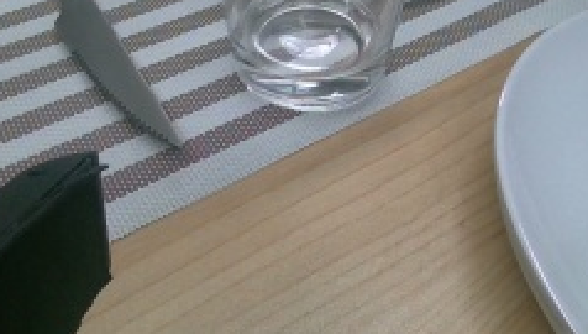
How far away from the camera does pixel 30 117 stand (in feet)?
0.665

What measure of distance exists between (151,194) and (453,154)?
4.24 inches

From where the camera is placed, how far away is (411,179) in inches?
7.40

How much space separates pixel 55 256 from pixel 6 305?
0.038 ft

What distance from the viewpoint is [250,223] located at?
176 millimetres

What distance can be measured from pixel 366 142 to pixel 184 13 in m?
0.108

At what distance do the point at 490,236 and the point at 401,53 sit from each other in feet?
0.297

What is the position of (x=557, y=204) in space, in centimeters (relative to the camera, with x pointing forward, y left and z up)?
(17.0, -8.3, -1.2)

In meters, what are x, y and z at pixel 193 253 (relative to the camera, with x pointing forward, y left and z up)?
(0.169, 0.031, -0.027)

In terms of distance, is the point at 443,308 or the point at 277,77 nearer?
the point at 443,308

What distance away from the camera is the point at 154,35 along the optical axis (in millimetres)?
232

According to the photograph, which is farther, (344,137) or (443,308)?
(344,137)

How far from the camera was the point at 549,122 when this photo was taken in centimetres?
18.7

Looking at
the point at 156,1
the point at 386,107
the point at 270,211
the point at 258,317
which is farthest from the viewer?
the point at 156,1

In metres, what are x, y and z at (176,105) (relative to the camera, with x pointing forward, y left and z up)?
(0.207, 0.045, 0.024)

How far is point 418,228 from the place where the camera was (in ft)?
0.577

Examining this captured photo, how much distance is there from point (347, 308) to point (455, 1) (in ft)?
0.533

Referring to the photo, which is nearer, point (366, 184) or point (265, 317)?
point (265, 317)

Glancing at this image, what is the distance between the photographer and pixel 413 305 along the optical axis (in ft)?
0.525

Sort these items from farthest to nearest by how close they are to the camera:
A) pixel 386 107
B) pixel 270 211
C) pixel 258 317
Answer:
pixel 386 107 → pixel 270 211 → pixel 258 317

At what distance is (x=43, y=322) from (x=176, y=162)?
0.121m

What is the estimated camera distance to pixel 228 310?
0.159 meters

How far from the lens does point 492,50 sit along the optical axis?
0.229 m
